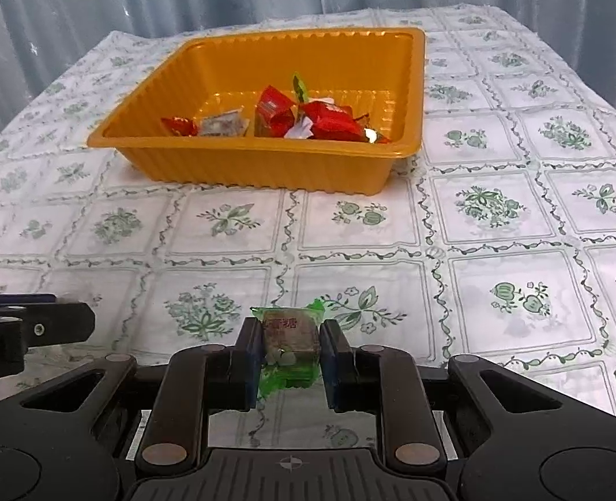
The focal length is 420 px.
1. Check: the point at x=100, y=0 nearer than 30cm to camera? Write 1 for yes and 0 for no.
0
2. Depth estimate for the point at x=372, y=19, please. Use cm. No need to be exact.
Depth: 63cm.
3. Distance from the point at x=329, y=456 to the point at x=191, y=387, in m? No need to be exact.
Best guess: 0.03m.
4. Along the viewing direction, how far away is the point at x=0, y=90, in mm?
831mm or so.
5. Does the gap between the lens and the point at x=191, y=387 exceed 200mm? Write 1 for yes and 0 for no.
0
